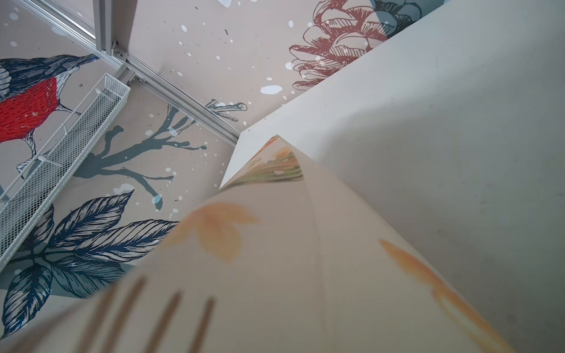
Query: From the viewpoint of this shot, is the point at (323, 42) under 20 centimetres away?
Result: no
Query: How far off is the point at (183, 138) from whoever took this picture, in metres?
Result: The depth is 0.651 metres.
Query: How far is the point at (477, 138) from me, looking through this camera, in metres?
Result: Depth: 0.184 metres.
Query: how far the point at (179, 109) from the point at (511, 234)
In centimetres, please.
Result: About 75.5 centimetres apart.
